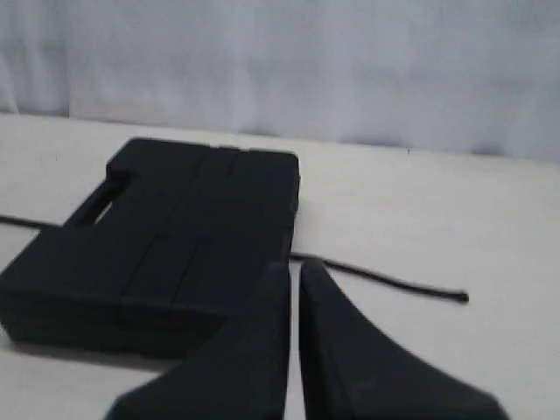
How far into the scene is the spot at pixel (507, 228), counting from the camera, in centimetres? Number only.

53.5

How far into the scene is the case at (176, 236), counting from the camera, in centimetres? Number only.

37.2

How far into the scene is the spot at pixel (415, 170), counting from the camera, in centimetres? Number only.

67.1

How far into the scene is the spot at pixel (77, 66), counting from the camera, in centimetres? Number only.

72.5

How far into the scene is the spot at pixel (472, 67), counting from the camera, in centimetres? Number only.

65.1

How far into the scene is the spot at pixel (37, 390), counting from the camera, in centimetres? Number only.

30.8

